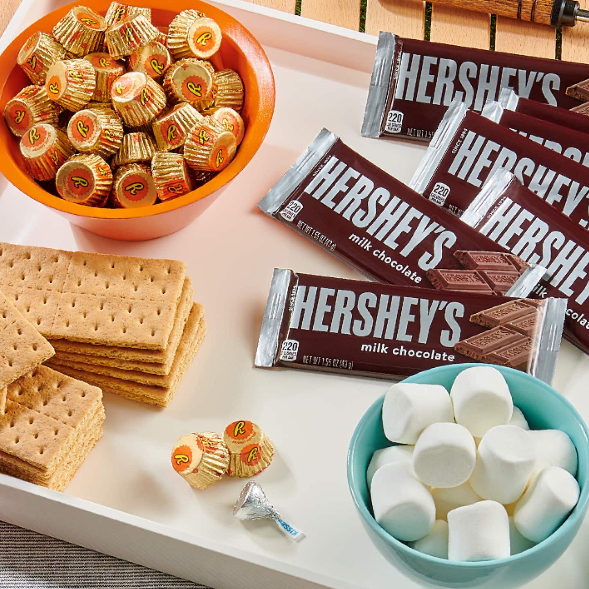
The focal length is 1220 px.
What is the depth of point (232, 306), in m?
0.68
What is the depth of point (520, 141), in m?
0.70
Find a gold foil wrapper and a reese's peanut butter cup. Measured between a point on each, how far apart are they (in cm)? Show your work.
Gold foil wrapper: at (85, 180), depth ≈ 65.0 cm
Reese's peanut butter cup: at (200, 459), depth ≈ 59.9 cm
Difference in the image plane ≈ 15.6 cm
Depth difference = 65.0 − 59.9 = 5.1 cm
Distance = √(difference in the image plane² + depth difference²) = √(15.6² + 5.1²) = 16.4 cm
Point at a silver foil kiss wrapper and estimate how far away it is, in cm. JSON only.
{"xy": [261, 510], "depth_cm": 59.7}
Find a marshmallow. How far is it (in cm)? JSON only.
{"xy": [401, 502], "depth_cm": 51.8}
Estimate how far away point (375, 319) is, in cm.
65.0
